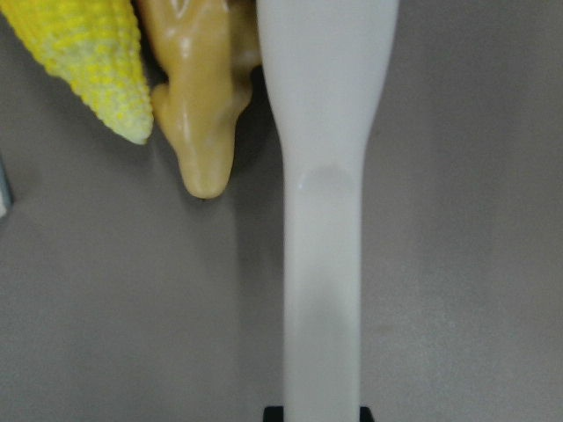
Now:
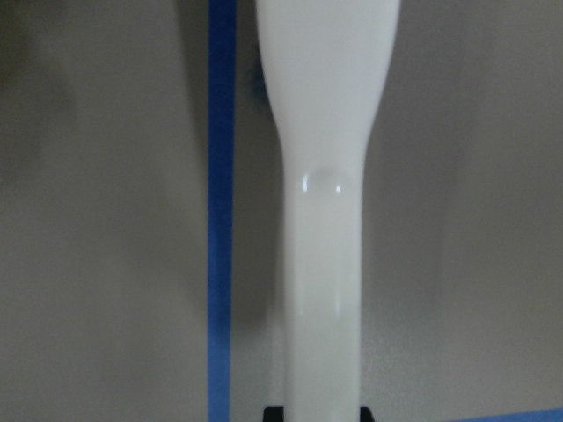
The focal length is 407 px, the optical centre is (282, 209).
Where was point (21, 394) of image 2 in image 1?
[162, 381]
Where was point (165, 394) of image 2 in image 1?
[272, 387]
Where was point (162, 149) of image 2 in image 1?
[268, 190]
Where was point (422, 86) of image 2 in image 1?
[507, 121]
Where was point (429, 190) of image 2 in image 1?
[514, 216]
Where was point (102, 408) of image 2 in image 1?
[222, 395]
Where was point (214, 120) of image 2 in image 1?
hidden
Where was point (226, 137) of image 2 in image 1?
hidden
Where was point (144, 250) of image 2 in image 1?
[255, 271]
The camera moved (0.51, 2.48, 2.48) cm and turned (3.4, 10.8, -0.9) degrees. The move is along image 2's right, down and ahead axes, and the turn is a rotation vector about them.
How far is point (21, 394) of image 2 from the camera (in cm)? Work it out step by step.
Same point in image 1: (162, 381)
Lens distortion: small
Corrected for the turn = (162, 381) rotated by (-3.4, -10.8, 0.9) degrees = (64, 423)
Disparity in x = 64 - 21 = 43 px
Pixels from centre = 64 - 282 = -218 px
Depth = (focal length * move right - pixels from centre * move ahead) / disparity = (407 * 0.51 - (-218) * 2.48) / 43 = (207.57 - (-540.64)) / 43 = 748.21 / 43 = 17.4 cm
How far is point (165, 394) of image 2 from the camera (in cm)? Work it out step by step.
Same point in image 1: (272, 387)
Lens distortion: small
Corrected for the turn = (272, 387) rotated by (-3.4, -10.8, 0.9) degrees = (189, 421)
Disparity in y = 421 - 394 = 27 px
Pixels from centre = 421 - 209 = 212 px
Depth = (focal length * move down - pixels from centre * move ahead) / disparity = (407 * 2.48 - 212 * 2.48) / 27 = (1009.36 - 525.76) / 27 = 483.6 / 27 = 17.9 cm
